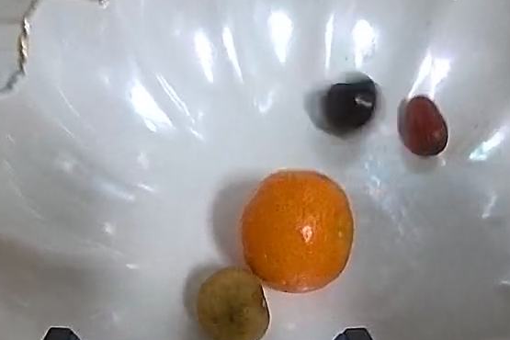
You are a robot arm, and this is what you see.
Relative to the camera, the orange seen at (297, 229) sits at a depth of 18.7 cm.
The true width of the orange seen at (297, 229) is 4.0 cm.
The straight-line distance between the yellowish fruit seen at (231, 300) and the scalloped white bowl seen at (108, 175) is 7.4 cm.
